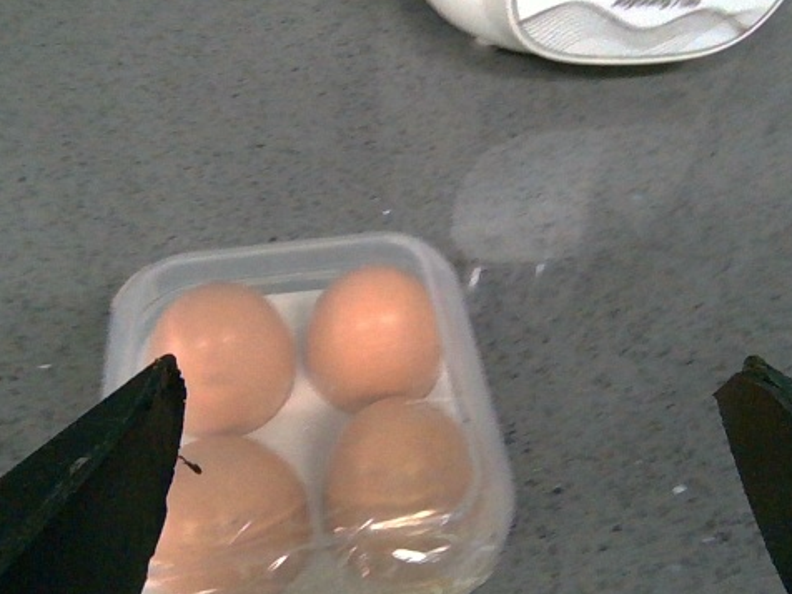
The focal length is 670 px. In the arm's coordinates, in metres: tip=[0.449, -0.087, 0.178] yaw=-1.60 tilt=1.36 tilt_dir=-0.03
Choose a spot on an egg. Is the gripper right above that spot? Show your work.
Egg: at (371, 346)
Spot straight below the gripper: (418, 580)
Error right in the picture ≈ -0.013 m
Error up in the picture ≈ 0.052 m
Picture right, in the arm's axes = (cos(yaw), sin(yaw)) = (cos(-1.60), sin(-1.60)) = (-0.029, -1.000)
Picture up, in the arm's axes = (-sin(yaw), cos(yaw)) = (1.000, -0.029)
Move = error right × picture right + error up × picture up = -0.013 × (-0.029, -1.000) + 0.052 × (1.000, -0.029) = (0.052, 0.011) m
New position = tip + move = (0.449, -0.087) + (0.052, 0.011) = (0.501, -0.076) m
Distance to move = √(0.052² + 0.011²) = 0.053 m
Lined up (within 0.02 m)? 0.053 ≥ 0.02, so no
